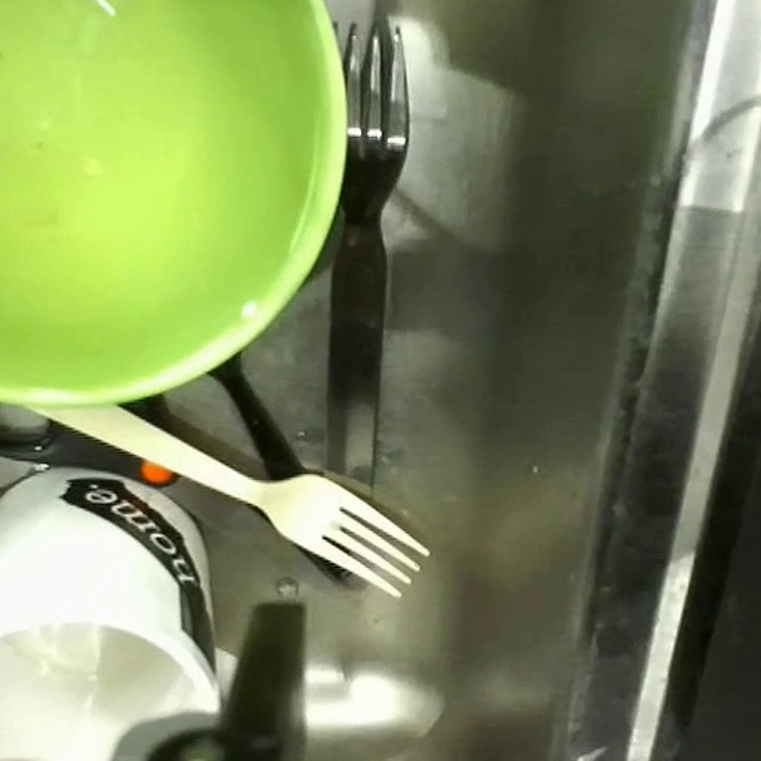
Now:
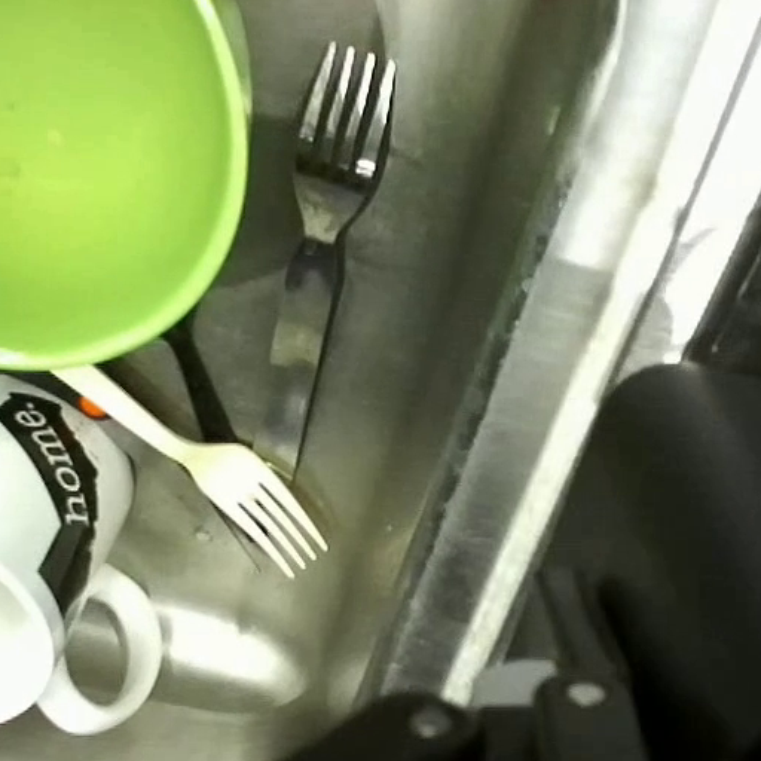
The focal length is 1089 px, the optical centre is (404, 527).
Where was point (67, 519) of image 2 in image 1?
[180, 580]
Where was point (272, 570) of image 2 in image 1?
[371, 599]
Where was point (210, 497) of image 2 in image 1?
[291, 539]
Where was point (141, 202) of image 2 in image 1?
[204, 205]
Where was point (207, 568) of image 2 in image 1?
hidden
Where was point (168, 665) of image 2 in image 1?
hidden
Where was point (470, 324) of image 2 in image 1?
[605, 201]
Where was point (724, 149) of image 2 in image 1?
out of view
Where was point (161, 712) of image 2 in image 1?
out of view
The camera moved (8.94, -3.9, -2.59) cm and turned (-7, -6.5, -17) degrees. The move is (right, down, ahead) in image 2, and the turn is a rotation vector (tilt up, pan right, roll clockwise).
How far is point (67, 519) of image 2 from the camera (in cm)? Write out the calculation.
Match in image 1: (180, 580)
Lens distortion: small
Corrected for the turn = (180, 580) rotated by (7, 6.5, 17) degrees = (318, 400)
Disparity in x = 318 - 67 = 251 px
Pixels from centre = 318 - 404 = -86 px
Depth = (focal length × move right - pixels from centre × move ahead) / disparity = (1089 × 8.94 - (-86) × (-2.59)) / 251 = (9735.66 - 222.74) / 251 = 9512.92 / 251 = 37.9 cm
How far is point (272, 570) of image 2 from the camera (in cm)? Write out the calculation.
Match in image 1: (371, 599)
Lens distortion: small
Corrected for the turn = (371, 599) rotated by (7, 6.5, 17) degrees = (493, 473)
Disparity in x = 493 - 272 = 221 px
Pixels from centre = 493 - 404 = 89 px
Depth = (focal length × move right - pixels from centre × move ahead) / disparity = (1089 × 8.94 - 89 × (-2.59)) / 221 = (9735.66 - (-230.51)) / 221 = 9966.17 / 221 = 45.1 cm
